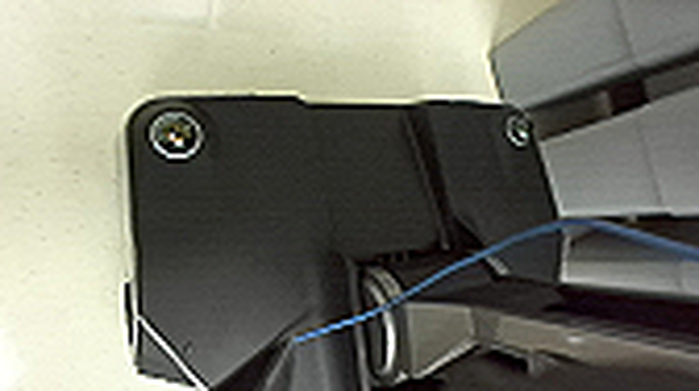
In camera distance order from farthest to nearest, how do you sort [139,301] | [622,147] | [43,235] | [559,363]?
[622,147] → [43,235] → [139,301] → [559,363]

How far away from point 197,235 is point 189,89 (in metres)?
0.40

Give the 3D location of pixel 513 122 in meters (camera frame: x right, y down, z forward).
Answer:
(0.282, -0.124, 0.647)

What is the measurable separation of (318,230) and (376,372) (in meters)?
0.17

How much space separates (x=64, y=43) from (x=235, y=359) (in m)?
0.61

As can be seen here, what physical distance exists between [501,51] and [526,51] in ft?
0.25

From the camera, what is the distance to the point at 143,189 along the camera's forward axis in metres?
0.41

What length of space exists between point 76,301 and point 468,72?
39.08 inches

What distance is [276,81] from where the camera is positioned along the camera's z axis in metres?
0.79

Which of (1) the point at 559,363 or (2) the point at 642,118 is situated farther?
(2) the point at 642,118

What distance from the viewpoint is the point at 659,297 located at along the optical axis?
26.9 centimetres

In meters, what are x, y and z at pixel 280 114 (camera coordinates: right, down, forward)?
(-0.087, -0.103, 0.483)

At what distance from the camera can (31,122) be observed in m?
0.61

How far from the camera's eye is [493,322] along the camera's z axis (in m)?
0.29

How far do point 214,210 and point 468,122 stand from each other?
1.369 feet

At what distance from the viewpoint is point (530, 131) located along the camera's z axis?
664 millimetres

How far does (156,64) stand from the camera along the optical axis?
0.69 meters

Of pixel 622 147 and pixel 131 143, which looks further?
pixel 622 147

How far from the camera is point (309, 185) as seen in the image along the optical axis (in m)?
0.47

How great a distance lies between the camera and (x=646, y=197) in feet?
2.34

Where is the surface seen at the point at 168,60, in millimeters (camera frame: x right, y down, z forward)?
(-335, -250, 700)

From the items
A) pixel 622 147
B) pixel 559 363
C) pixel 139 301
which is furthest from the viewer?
pixel 622 147

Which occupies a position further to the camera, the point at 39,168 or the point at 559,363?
the point at 39,168
